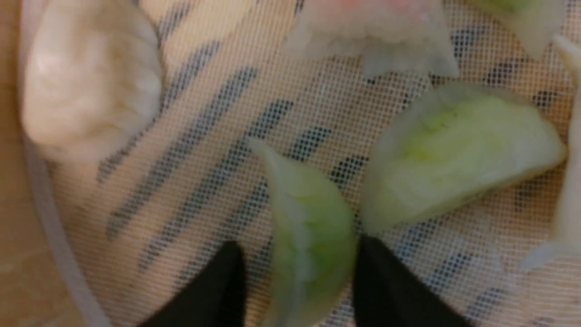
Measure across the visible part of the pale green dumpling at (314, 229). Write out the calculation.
True size ≈ 2.3 cm
Edge pixels: (273, 233), (354, 227)
Apparent size = √((354 - 273)² + (233 - 227)²) = 81 px
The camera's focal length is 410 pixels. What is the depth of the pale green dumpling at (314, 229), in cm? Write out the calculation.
Distance from the camera = focal length × true size / apparent size = 410 × 2.3 / 81 = 11.6 cm
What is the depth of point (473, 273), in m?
0.117
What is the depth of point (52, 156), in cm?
11.9
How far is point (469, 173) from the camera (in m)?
0.094
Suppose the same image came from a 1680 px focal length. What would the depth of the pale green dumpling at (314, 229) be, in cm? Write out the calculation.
Distance from the camera = focal length × true size / apparent size = 1680 × 2.3 / 81 = 47.7 cm
